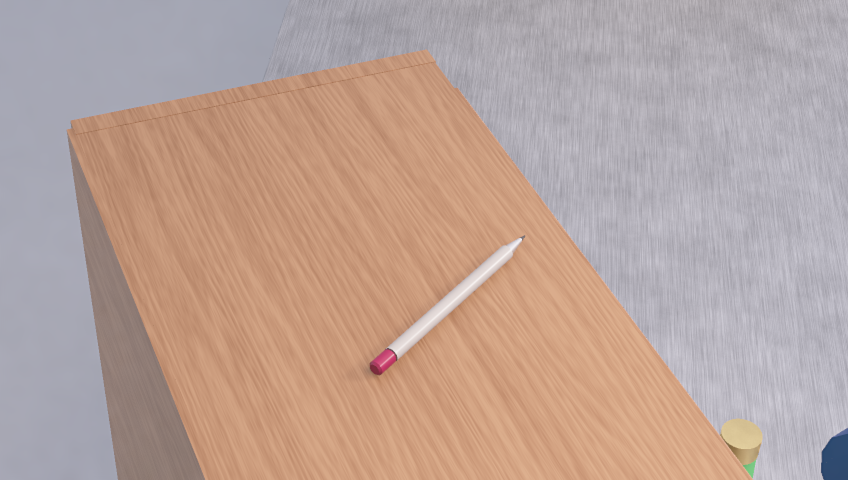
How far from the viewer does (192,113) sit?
79.2cm

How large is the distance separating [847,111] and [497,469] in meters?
1.326

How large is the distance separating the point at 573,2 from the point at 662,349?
0.661 metres

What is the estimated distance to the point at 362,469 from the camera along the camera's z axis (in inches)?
23.88

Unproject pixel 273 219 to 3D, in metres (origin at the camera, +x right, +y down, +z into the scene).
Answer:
(-0.073, -0.010, 0.727)

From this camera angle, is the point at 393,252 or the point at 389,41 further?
the point at 389,41

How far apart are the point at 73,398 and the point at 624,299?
1302 millimetres

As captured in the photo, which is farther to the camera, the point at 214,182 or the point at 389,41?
the point at 389,41

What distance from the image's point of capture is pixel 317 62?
1.859 meters

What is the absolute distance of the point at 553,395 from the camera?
25.28 inches

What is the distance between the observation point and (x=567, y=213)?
164.7 centimetres

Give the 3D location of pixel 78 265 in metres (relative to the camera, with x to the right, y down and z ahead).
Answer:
(-0.649, 0.048, 2.806)

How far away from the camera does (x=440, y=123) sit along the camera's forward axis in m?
0.793

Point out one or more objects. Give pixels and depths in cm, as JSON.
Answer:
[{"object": "pen", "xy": [443, 308], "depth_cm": 67.2}]

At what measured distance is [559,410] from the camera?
63.5 centimetres

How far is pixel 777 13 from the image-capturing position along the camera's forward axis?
198.7cm

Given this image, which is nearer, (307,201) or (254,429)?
(254,429)

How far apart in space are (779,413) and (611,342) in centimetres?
80.7
